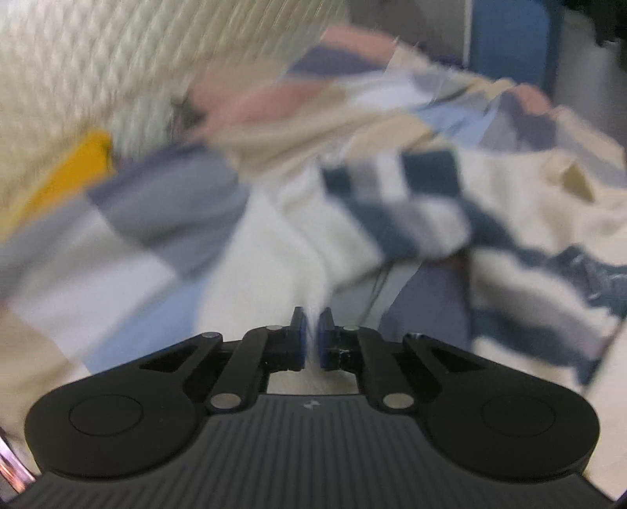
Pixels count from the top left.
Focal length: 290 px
Input: How far does the camera sit from point (549, 122)? Tell me briefly.
Output: Roughly 46.4 centimetres.
Input: In the actual world, point (479, 246) is how far from point (432, 124)? Tell me briefly.
Output: 28.2 centimetres or so.
Input: Say the depth of point (490, 117). Tell me briefly.
Output: Around 45.0 centimetres.
Input: Camera-to-point (479, 246) range? Tell me briefly.
Output: Around 25.4 centimetres.
Input: Determine whether point (328, 58) or point (432, 124) is closer to the camera. Tell me briefly.
Output: Point (432, 124) is closer to the camera.
